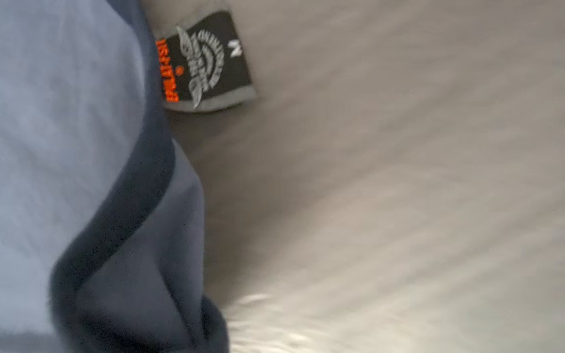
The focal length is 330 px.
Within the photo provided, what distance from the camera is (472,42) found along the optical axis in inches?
5.27

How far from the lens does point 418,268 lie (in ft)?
0.462

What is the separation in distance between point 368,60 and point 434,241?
69mm

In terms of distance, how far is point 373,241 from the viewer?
141mm

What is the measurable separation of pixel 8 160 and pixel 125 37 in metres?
0.073

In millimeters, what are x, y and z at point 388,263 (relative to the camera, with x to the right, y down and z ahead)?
(40, 33, 141)

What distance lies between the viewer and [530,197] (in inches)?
5.41

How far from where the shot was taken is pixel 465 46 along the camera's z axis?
0.134 metres

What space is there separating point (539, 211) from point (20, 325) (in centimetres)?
21.7

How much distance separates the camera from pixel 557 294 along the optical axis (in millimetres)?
140

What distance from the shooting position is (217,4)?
0.443ft

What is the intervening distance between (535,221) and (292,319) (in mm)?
94

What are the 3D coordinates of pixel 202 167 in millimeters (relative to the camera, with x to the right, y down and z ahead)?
(-36, -3, 140)

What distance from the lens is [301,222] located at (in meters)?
0.141

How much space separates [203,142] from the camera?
139mm

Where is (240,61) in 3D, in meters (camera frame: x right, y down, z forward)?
(-0.019, -0.043, 0.137)

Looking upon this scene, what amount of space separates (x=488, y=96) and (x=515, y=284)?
0.065m

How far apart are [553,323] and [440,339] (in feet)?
0.121
